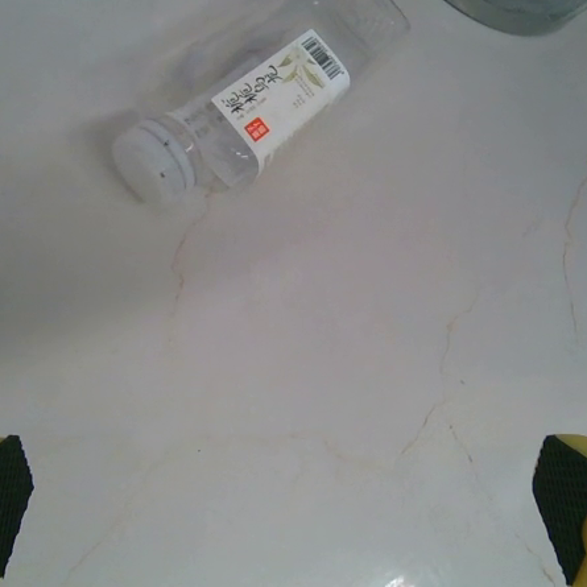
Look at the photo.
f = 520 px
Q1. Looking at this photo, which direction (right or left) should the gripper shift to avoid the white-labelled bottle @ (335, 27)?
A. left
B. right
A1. A

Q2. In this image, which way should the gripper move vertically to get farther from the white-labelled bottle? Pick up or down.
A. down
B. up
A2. A

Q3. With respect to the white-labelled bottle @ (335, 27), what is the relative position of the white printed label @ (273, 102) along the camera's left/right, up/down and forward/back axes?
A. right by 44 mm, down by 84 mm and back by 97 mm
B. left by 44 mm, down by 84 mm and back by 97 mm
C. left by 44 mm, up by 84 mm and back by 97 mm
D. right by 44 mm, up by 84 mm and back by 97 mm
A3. B

